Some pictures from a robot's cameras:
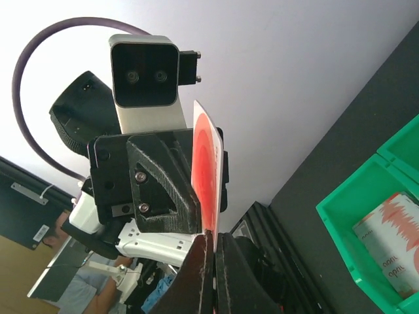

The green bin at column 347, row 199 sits 38.8 centimeters from the camera.
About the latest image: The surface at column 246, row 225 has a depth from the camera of 72.6 centimeters.
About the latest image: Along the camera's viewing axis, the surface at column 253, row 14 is 62.5 centimeters out.
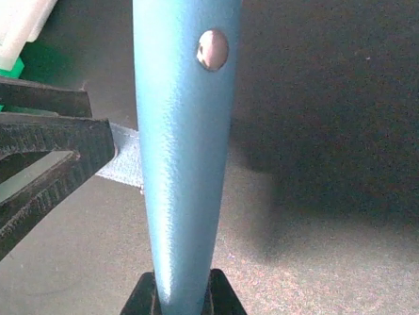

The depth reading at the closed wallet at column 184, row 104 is 6.1 centimeters.
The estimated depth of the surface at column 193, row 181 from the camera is 6.2 centimeters.
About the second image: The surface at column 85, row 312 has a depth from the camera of 22.9 centimeters.
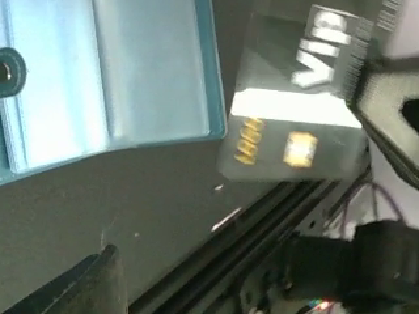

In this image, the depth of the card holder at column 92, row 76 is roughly 31.0 centimeters.
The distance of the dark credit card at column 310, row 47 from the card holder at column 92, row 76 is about 18.3 centimeters.
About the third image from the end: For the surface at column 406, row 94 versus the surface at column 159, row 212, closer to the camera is the surface at column 159, row 212.
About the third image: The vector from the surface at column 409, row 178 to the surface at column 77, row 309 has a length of 16.1 centimeters.
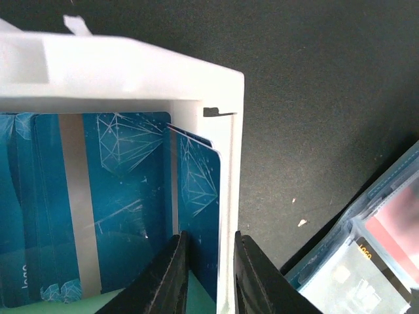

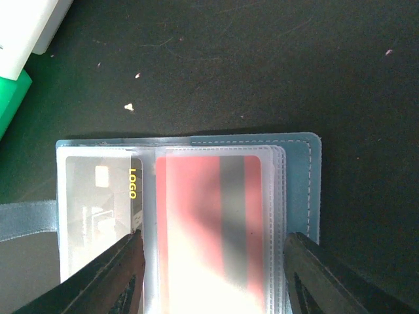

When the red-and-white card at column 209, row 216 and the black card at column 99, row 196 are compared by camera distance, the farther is the black card.
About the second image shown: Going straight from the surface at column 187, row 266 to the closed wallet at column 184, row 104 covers 2.8 centimeters.
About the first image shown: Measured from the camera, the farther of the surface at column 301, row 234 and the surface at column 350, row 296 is the surface at column 301, row 234.
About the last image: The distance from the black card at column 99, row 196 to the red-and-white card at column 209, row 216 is 6.5 centimeters.
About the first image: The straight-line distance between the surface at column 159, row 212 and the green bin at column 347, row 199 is 33.5 centimeters.
